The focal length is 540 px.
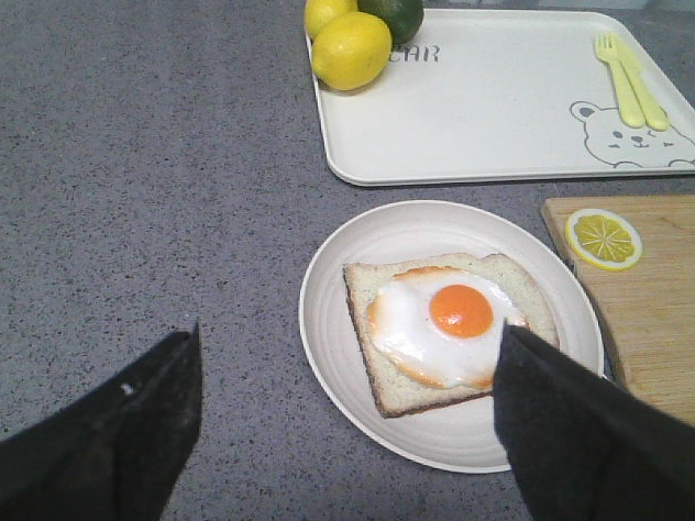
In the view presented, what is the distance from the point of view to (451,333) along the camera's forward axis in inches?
13.74

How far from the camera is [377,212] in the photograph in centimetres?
40.4

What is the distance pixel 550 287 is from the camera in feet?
1.276

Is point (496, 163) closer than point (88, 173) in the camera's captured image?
No

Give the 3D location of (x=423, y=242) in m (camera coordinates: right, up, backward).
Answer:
(0.059, 0.014, -0.415)

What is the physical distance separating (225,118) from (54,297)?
214 millimetres

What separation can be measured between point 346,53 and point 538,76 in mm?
222

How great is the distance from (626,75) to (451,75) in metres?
0.193

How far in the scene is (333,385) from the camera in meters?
0.331

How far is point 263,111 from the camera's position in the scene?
495 millimetres

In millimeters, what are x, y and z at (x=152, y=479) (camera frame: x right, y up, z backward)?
(-31, -35, -88)

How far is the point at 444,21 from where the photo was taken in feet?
2.013

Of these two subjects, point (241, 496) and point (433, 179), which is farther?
point (433, 179)

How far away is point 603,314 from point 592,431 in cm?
33.3

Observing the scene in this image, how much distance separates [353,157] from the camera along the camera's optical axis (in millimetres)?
468

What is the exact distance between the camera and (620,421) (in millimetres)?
77

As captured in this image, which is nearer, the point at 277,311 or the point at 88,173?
the point at 277,311

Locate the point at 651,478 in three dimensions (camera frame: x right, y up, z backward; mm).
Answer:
(38, -27, -70)

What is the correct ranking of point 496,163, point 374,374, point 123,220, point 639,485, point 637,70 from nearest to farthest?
point 639,485 < point 374,374 < point 123,220 < point 496,163 < point 637,70

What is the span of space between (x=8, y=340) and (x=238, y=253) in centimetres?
15.4

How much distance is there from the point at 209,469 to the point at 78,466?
0.860 ft

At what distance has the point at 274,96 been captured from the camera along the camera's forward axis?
510 millimetres

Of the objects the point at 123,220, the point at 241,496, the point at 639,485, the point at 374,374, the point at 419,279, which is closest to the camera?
the point at 639,485
